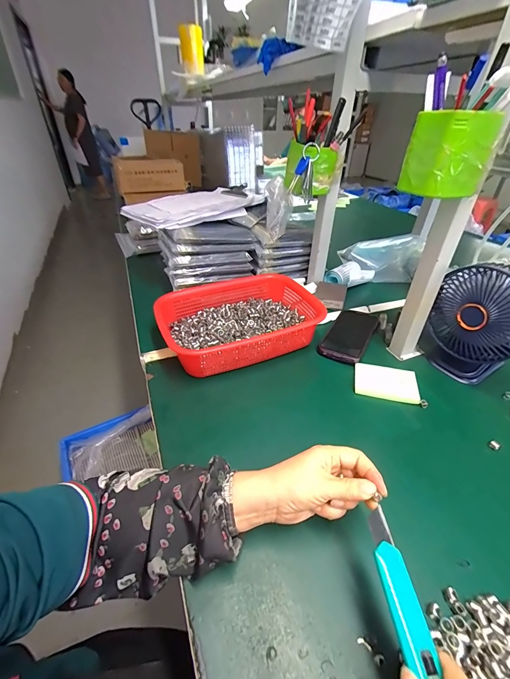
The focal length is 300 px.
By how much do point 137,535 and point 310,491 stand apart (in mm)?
165

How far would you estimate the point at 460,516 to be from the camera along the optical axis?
0.345m

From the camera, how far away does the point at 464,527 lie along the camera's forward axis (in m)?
0.335

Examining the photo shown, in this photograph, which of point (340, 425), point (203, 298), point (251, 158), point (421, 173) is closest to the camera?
point (421, 173)

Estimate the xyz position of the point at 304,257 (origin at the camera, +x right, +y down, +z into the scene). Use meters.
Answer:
(0.125, -0.207, 0.761)

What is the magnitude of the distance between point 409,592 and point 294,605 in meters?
0.107

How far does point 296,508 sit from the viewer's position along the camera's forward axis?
0.925ft

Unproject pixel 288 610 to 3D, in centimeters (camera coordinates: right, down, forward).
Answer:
(3.0, 24.4, 27.2)

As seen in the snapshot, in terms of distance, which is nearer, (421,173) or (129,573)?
(129,573)

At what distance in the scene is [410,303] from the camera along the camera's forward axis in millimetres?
499

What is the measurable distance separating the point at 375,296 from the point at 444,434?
0.461m

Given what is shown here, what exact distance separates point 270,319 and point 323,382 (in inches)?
6.81

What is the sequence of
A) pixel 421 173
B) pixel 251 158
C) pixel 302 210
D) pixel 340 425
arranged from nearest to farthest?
pixel 421 173 → pixel 340 425 → pixel 302 210 → pixel 251 158

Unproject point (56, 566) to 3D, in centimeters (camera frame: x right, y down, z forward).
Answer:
(-15.9, 18.3, 24.2)

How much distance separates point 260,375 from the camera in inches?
20.12

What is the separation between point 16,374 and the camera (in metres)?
1.787

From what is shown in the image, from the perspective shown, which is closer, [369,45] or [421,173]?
[421,173]

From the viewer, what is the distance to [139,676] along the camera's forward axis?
358 millimetres

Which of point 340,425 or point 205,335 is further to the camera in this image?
point 205,335

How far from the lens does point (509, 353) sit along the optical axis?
0.443 m

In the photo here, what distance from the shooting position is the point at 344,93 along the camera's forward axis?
0.545 m

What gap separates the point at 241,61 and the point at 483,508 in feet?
5.513

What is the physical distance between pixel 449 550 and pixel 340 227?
61.46 inches
